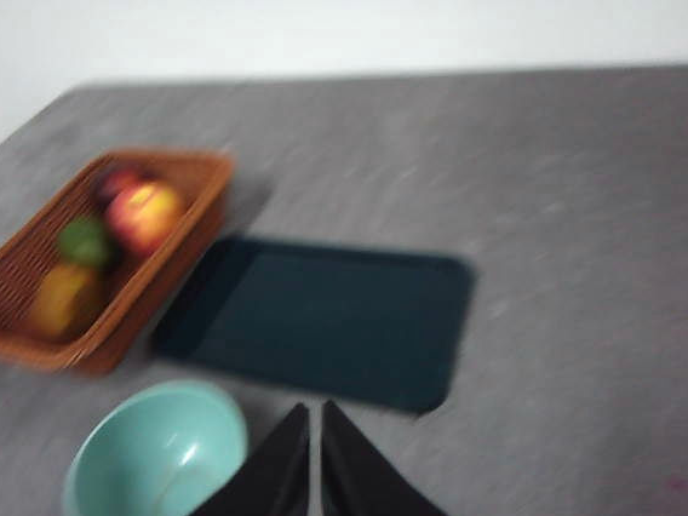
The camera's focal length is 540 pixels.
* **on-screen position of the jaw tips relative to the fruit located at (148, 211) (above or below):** below
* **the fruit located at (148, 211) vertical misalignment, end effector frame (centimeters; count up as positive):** -5
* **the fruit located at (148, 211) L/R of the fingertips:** left
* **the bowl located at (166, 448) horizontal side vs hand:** left
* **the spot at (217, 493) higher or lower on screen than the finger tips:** lower
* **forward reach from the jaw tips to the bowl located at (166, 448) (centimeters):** 23
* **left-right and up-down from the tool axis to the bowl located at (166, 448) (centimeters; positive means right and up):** [-11, -19]
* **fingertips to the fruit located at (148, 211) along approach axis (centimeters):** 41
